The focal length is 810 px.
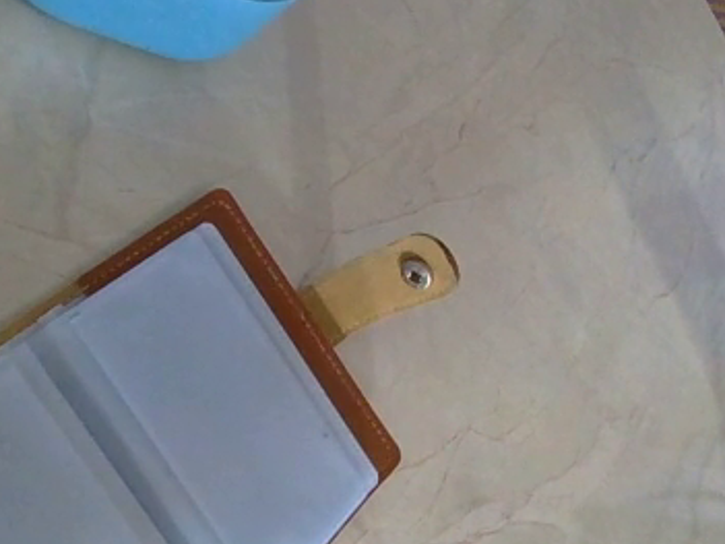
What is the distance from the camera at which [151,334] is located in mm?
210

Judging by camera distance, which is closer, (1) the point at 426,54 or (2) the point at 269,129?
(2) the point at 269,129

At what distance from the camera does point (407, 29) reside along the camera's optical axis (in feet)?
1.13

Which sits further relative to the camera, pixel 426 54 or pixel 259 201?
pixel 426 54

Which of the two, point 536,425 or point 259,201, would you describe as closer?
point 259,201

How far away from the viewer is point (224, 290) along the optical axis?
23.1 cm

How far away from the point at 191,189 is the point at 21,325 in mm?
70

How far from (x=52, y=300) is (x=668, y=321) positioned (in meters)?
0.32

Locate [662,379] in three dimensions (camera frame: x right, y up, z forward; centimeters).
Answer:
(14.1, -5.1, 40.0)

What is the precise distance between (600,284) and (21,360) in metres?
0.28

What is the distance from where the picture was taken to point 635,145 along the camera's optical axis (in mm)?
448

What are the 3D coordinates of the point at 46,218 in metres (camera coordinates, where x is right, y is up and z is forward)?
(-0.084, 0.015, 0.210)

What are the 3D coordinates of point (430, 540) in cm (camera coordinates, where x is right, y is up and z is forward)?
(2.3, -9.0, 27.0)

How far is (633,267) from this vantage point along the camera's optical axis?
0.41 m

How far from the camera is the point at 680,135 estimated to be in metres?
0.49

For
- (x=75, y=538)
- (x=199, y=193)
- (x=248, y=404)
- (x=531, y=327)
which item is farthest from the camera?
(x=531, y=327)

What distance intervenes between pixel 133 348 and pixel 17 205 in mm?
49

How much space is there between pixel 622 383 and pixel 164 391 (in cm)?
23.9

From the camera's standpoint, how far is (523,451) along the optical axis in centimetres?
31.5

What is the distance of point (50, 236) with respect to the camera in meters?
0.21

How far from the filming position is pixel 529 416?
32.5cm

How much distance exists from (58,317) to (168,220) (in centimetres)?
5.0

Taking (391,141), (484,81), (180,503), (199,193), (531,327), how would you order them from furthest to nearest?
(484,81) > (531,327) > (391,141) > (199,193) > (180,503)
